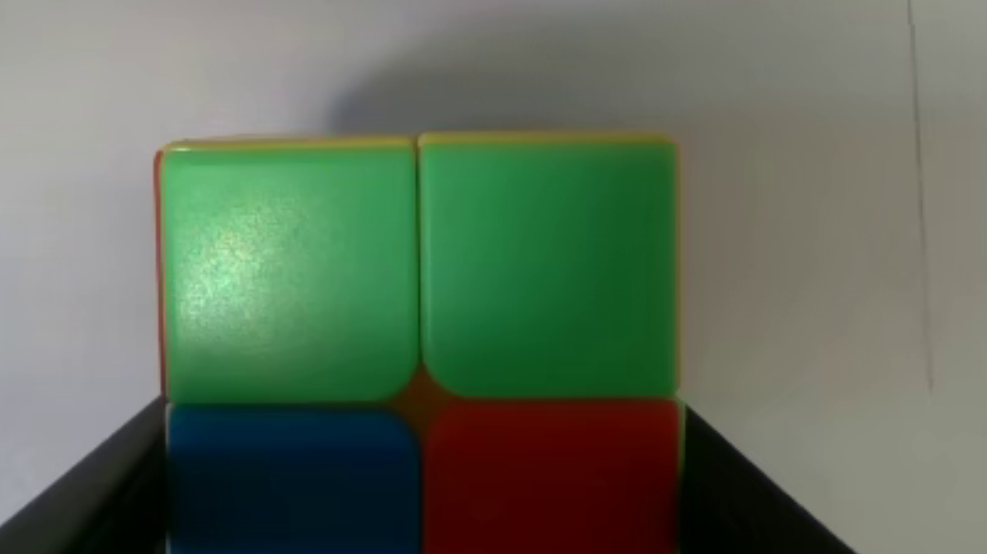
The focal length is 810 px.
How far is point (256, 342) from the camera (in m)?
0.086
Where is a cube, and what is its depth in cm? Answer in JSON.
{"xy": [552, 278], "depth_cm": 8.6}
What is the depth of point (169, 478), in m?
0.085
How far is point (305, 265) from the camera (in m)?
0.086
